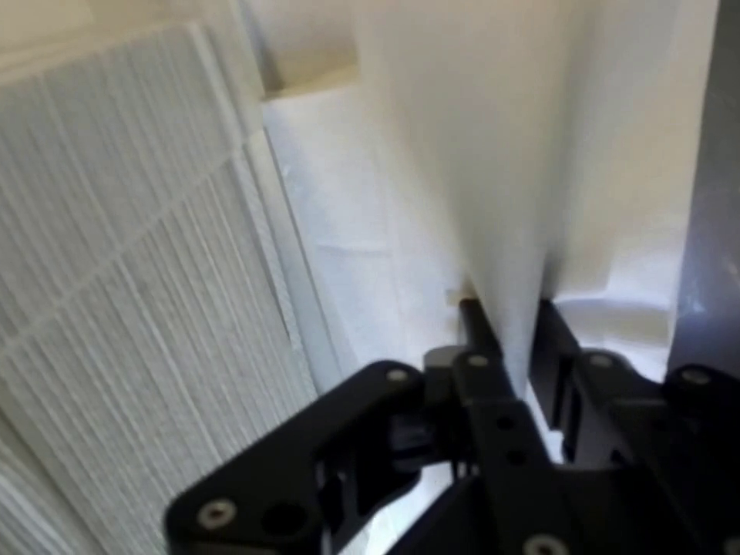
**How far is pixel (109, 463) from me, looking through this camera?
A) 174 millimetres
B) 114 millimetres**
B

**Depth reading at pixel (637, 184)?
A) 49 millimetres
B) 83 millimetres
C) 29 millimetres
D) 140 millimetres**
D

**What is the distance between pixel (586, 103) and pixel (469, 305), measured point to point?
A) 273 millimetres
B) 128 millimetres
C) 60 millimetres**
C

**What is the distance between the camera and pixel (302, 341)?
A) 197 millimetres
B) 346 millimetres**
A

